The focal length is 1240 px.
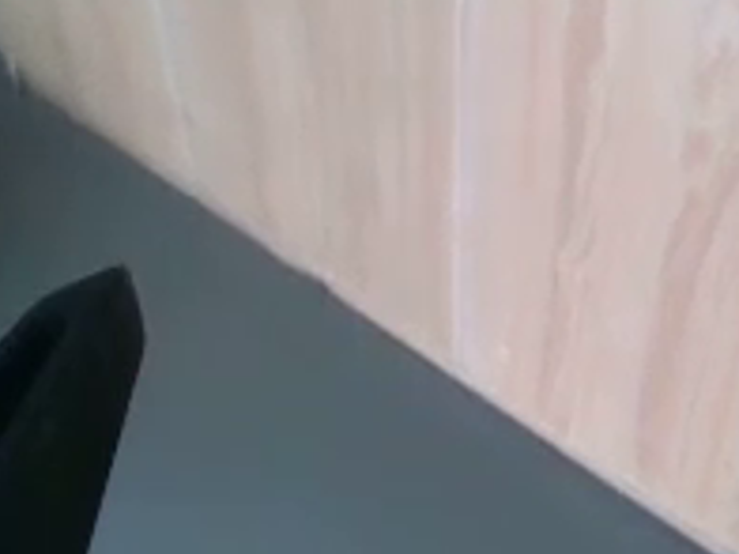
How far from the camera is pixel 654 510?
107.4 cm

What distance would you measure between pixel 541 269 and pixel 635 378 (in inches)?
4.62

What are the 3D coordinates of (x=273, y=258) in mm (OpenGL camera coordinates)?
(-97, 15, -1327)

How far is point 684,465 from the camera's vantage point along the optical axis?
1004mm

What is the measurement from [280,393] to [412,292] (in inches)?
6.94

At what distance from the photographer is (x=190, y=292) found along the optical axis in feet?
4.29

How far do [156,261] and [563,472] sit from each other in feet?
1.59

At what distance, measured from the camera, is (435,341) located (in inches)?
45.92

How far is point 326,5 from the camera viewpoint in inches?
39.63

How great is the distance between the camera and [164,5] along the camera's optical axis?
3.841ft

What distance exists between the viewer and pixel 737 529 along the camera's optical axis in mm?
1003

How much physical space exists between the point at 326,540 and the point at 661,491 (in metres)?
0.30

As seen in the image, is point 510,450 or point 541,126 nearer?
point 541,126

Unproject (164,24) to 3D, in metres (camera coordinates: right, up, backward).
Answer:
(-0.185, 0.229, -1.187)

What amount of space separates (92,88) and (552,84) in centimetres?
64.4

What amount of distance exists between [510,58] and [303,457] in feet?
1.50

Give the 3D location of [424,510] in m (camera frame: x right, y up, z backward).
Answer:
(0.052, -0.217, -1.125)

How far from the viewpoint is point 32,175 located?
1.42 meters

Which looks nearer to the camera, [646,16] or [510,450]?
[646,16]

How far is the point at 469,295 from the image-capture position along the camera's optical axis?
108.4 centimetres
